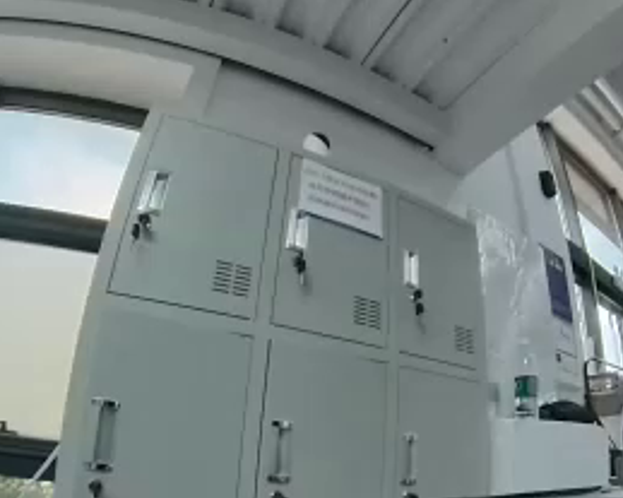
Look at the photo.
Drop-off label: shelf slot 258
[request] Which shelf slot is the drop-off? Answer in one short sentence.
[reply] The drop-off is shelf slot 258.
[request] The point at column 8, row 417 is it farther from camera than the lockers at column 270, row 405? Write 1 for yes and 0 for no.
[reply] 1
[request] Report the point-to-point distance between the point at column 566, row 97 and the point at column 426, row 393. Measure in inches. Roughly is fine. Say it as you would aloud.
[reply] sixty-one inches
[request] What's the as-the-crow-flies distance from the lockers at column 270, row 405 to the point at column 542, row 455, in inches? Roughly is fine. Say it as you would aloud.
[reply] twenty-eight inches
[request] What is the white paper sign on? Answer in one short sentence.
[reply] The white paper sign is on the upper middle locker door.
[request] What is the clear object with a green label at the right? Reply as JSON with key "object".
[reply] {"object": "bottle"}
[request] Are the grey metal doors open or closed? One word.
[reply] Closed
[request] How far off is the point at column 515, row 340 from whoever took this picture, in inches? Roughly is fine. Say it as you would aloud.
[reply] thirty-eight inches
